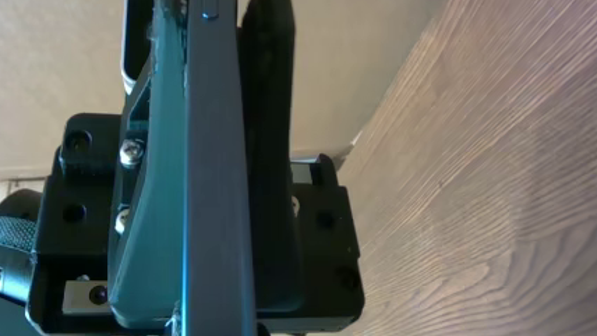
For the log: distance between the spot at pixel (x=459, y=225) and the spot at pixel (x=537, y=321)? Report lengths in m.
~0.118 m
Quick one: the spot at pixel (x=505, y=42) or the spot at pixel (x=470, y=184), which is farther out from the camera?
The spot at pixel (x=470, y=184) is the more distant one.
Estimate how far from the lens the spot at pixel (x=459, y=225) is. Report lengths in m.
0.467 m from the camera.
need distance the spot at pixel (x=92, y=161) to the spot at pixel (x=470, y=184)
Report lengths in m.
It's about 0.376 m.
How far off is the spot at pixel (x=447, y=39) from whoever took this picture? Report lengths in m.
Roughly 0.467 m.
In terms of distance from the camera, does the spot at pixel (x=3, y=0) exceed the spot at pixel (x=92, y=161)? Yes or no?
yes
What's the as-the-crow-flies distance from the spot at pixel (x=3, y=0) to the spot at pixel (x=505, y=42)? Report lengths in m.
~0.456 m
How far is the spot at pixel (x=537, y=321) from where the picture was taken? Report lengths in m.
It's roughly 0.369 m from the lens.
